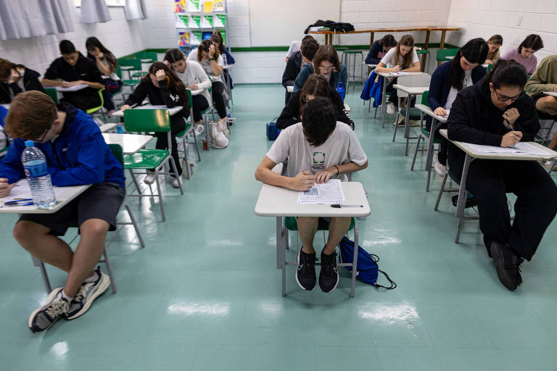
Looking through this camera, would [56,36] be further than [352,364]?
Yes

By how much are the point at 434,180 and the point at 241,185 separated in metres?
1.90

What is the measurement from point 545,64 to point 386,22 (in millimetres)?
4499

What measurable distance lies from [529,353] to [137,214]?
110 inches

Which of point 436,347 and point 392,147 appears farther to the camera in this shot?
point 392,147

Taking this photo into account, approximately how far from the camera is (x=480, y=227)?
2.35 m

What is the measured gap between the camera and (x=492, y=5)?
5977 mm

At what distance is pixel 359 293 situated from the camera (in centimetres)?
217

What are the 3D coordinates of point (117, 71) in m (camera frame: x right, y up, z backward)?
(-2.55, 1.80, -5.84)

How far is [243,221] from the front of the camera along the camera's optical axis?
9.73ft

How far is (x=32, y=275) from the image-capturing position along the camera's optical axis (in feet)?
7.80

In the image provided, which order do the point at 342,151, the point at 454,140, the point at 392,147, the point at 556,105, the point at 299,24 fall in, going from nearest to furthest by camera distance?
the point at 342,151, the point at 454,140, the point at 556,105, the point at 392,147, the point at 299,24

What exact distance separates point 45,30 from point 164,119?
2.90m

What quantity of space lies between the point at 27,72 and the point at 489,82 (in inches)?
171

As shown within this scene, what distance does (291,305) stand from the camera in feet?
6.82

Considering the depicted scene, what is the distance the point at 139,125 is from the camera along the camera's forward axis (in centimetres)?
316

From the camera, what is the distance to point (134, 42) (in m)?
7.57

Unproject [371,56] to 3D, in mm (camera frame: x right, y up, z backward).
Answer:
(1602, 2225, -6359)

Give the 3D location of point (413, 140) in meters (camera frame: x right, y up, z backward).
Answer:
(1.73, 0.58, -4.73)

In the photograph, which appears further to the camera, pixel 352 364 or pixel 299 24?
pixel 299 24

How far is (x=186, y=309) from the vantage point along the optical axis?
206 centimetres

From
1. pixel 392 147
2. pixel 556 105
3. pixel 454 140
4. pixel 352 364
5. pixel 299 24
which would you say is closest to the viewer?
pixel 352 364

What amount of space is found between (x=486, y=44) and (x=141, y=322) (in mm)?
3147
